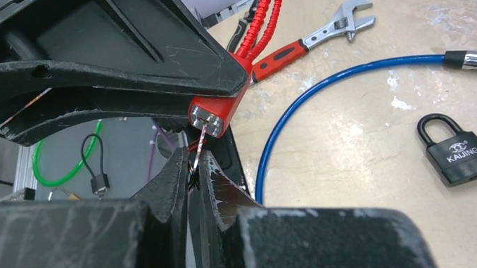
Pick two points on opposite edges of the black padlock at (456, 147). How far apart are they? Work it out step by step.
Actual span ≈ 8.6 cm
Edge pixels: (443, 114), (470, 181)
Span in pixels = √((470 - 443)² + (181 - 114)²) = 72 px
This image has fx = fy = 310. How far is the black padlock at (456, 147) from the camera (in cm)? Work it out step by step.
Distance = focal length × actual span / span in pixels = 310 × 8.6 / 72 = 37.0 cm
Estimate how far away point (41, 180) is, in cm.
71.6
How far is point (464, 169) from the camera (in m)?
0.342
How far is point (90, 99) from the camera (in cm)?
16.2
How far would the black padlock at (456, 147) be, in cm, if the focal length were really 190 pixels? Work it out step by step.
Distance = focal length × actual span / span in pixels = 190 × 8.6 / 72 = 22.7 cm
